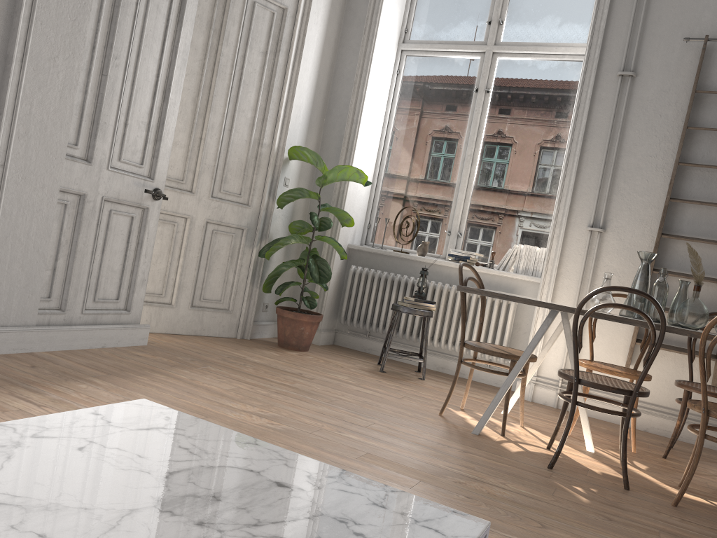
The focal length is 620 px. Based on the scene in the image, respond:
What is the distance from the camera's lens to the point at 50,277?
3.43m

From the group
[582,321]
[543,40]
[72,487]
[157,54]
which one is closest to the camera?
[72,487]

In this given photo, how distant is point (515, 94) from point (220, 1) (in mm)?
2579

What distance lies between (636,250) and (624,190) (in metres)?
0.44

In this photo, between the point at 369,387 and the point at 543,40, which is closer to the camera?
the point at 369,387

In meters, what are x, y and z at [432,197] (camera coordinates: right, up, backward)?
(0.68, 0.70, -5.70)

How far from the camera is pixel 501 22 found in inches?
215

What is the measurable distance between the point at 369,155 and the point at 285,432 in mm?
3528

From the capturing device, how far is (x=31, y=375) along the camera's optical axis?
2.90 meters

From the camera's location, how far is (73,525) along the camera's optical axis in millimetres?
835

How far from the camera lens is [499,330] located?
495 centimetres

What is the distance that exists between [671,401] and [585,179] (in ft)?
5.58

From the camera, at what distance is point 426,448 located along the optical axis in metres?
2.92

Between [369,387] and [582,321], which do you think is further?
[369,387]

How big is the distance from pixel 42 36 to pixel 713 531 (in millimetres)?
3792

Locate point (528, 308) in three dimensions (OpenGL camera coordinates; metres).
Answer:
(1.39, -0.28, -5.04)

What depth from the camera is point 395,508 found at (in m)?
1.10

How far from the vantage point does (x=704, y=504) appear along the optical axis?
9.45 feet

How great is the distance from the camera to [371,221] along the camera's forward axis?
19.4ft

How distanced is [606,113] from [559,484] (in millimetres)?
2988

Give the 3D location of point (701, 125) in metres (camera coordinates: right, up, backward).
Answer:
(2.41, 1.05, -4.35)

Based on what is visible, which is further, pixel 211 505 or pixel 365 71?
pixel 365 71

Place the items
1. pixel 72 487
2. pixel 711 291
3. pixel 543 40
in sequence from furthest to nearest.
pixel 543 40
pixel 711 291
pixel 72 487
